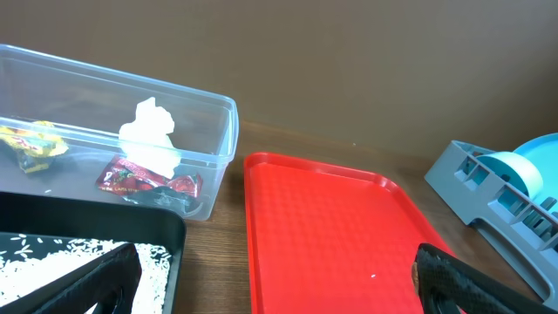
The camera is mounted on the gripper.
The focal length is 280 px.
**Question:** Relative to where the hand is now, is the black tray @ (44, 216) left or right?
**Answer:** left

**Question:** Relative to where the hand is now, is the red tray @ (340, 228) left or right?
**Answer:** right

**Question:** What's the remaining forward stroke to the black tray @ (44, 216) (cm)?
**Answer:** ~13 cm

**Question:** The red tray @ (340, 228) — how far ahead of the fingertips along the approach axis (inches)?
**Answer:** ~10 in

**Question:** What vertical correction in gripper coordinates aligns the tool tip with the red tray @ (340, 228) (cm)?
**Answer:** down 19 cm

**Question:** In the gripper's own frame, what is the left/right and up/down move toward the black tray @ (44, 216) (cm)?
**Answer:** left 21 cm, down 9 cm

